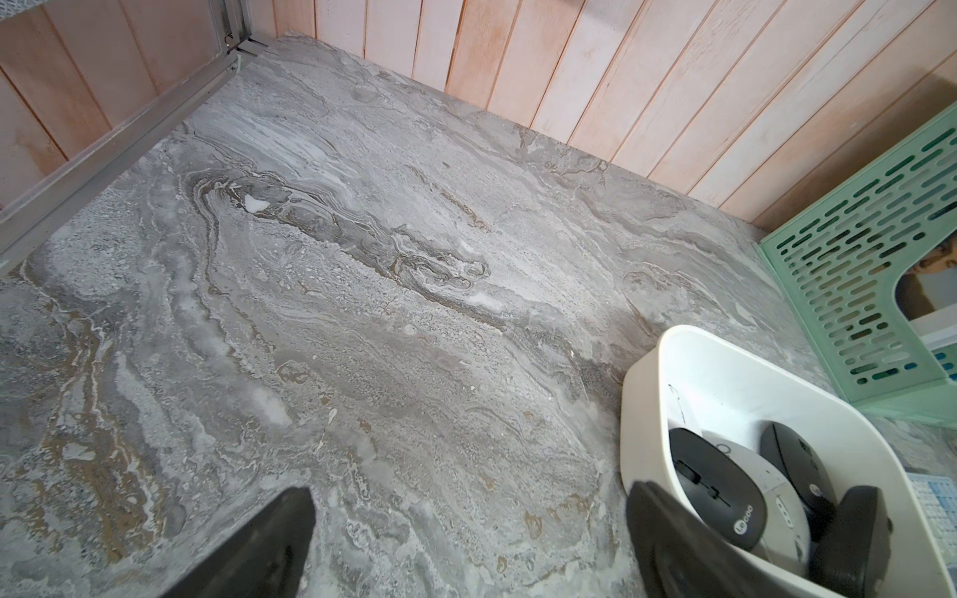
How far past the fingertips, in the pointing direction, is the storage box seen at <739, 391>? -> Approx. 18.5 cm
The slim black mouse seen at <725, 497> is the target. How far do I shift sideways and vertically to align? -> 17.3 cm right, 12.2 cm down
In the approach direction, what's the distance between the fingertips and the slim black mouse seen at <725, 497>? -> Approx. 8.5 cm
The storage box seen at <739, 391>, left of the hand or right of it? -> Right
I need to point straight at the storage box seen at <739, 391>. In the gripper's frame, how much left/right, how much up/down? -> 25.4 cm right, 12.2 cm down
